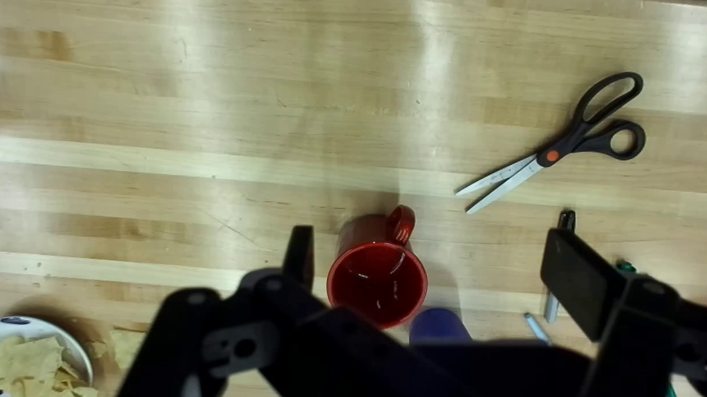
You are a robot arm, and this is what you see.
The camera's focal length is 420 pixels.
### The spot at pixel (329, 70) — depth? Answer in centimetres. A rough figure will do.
~40 cm

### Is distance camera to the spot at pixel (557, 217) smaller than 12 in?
no

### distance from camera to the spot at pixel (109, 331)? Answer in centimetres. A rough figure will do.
~50 cm

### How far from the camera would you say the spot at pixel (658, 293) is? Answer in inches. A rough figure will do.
~4 in

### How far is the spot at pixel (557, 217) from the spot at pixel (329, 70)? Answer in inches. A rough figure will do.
~11 in

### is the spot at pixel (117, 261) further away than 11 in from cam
yes

